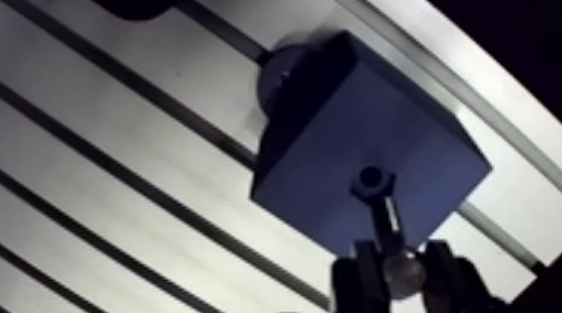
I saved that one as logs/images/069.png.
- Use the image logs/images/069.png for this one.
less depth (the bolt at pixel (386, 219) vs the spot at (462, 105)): the bolt at pixel (386, 219)
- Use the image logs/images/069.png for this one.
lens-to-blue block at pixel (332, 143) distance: 23.4 centimetres
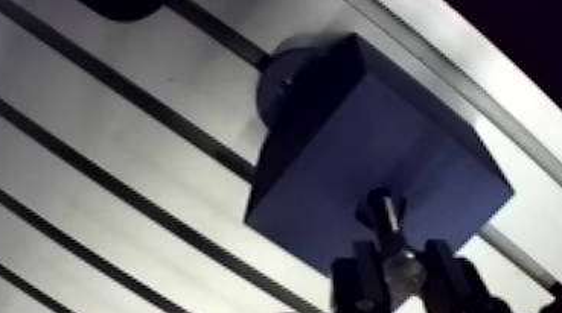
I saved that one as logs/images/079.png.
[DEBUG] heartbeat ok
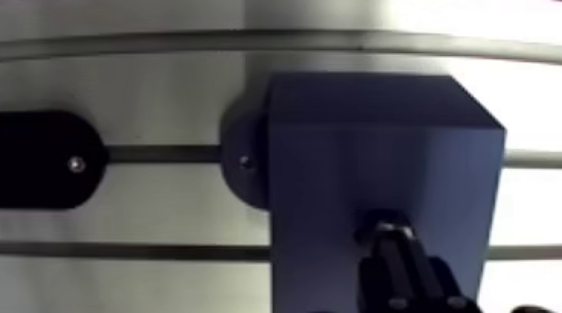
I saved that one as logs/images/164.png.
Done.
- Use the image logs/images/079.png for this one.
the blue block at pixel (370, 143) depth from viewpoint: 20.4 centimetres
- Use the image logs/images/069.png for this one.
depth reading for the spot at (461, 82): 29.9 centimetres
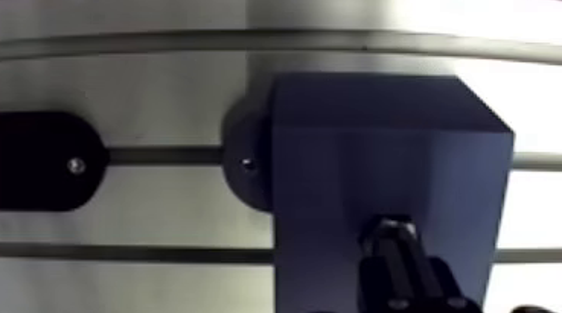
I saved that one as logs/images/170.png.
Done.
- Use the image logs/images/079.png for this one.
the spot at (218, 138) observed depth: 28.4 centimetres
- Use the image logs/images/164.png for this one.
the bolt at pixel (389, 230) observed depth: 17.7 centimetres
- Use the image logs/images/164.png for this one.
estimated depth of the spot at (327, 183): 18.0 centimetres
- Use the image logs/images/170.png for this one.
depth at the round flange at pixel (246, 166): 24.0 centimetres
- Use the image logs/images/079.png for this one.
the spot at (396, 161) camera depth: 20.7 centimetres
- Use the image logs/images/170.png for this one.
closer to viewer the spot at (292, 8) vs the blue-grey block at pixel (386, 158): the blue-grey block at pixel (386, 158)
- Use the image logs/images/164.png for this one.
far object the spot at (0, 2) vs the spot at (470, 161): the spot at (0, 2)
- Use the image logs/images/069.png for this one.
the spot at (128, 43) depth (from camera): 29.2 centimetres
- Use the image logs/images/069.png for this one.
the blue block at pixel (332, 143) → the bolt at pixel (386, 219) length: 5.0 centimetres
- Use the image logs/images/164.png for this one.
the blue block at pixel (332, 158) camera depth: 17.7 centimetres
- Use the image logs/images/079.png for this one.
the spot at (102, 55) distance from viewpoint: 27.0 centimetres
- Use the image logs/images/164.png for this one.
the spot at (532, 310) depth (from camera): 12.8 centimetres
